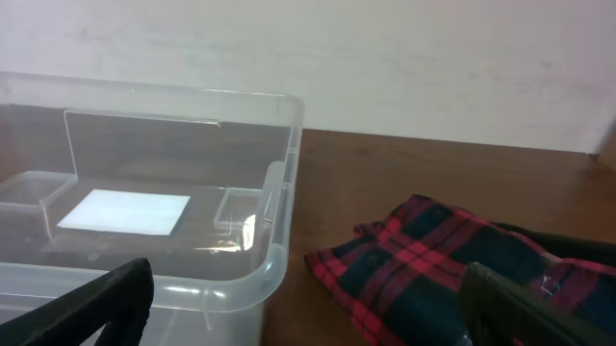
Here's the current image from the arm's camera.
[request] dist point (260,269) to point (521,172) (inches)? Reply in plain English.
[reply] From point (260,269) to point (521,172) it is 21.8 inches.
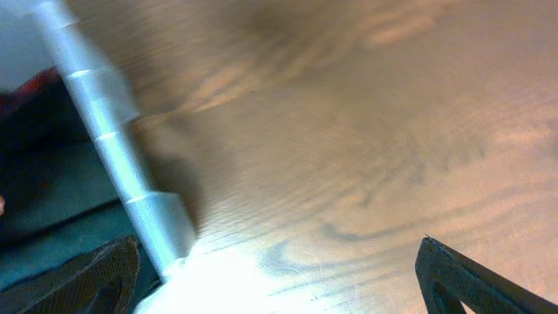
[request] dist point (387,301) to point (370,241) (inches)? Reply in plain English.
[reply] From point (387,301) to point (370,241) it is 2.9 inches.
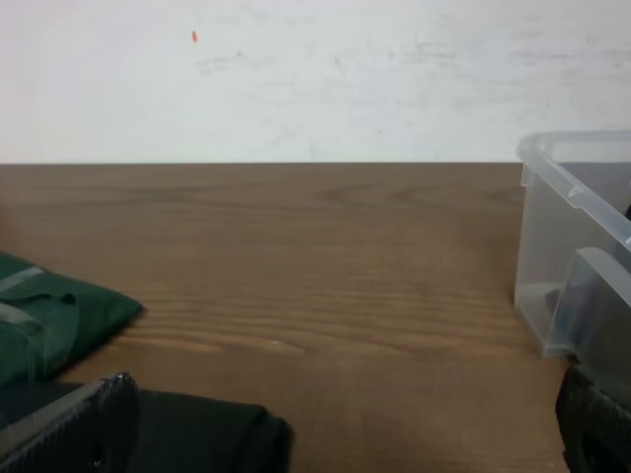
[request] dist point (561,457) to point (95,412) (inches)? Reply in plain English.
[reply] From point (561,457) to point (95,412) it is 10.4 inches.
